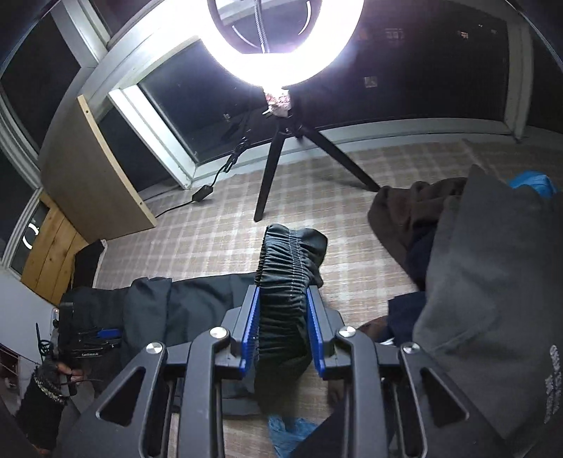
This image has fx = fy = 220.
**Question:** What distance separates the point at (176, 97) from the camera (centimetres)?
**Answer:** I'd say 37.0 centimetres.

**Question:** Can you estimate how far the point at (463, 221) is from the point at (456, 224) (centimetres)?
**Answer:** roughly 0.9 centimetres

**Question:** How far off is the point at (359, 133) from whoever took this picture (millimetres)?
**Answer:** 377 millimetres.

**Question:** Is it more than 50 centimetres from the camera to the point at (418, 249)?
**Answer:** No.

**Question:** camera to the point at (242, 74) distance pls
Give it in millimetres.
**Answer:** About 214 millimetres from the camera.

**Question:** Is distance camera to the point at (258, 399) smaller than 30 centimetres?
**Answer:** Yes.

